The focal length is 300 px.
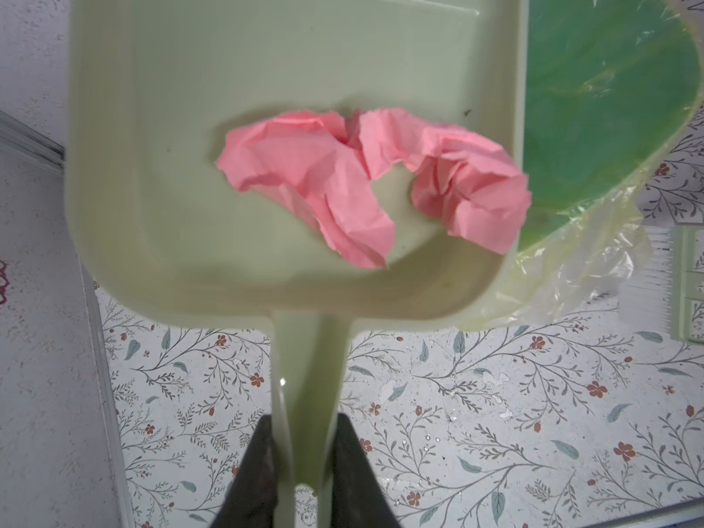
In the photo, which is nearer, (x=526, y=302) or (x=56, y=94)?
(x=526, y=302)

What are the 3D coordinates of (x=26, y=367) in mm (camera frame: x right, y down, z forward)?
(-467, 140, 353)

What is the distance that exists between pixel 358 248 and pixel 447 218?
0.031 meters

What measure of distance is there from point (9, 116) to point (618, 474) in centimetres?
96.9

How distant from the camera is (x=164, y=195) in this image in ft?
0.278

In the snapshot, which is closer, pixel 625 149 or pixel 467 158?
pixel 467 158

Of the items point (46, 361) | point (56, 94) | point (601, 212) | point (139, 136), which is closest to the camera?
point (139, 136)

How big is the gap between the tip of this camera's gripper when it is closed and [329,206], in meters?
0.069

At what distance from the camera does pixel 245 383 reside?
40.7 centimetres

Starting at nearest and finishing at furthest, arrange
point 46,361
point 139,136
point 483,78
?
point 139,136
point 483,78
point 46,361

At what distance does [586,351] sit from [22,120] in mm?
896

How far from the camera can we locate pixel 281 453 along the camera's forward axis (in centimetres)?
7.6

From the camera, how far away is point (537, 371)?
0.403 m

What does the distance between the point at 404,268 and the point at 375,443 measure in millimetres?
359

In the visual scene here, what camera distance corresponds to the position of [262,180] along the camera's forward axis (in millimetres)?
92

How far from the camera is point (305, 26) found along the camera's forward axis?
9.5 centimetres

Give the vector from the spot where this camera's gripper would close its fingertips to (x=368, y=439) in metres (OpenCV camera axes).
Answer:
(0.034, 0.163, 0.301)

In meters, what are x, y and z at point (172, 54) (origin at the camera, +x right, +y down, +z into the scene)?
(-0.056, -0.062, 0.084)

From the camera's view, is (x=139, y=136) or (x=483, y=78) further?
(x=483, y=78)

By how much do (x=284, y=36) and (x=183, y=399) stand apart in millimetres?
465

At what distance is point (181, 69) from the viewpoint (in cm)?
8.6

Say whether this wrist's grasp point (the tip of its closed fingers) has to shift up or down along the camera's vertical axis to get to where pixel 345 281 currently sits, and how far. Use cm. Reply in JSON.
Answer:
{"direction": "up", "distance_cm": 4.5}

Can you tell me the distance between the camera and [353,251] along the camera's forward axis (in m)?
0.101

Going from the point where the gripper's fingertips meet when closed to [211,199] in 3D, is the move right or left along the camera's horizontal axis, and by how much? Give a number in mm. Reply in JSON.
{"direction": "left", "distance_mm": 29}

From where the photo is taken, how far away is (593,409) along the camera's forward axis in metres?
0.396

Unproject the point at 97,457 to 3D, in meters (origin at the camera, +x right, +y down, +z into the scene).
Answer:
(-0.412, 0.297, 0.420)

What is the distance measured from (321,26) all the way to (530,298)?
0.537 feet
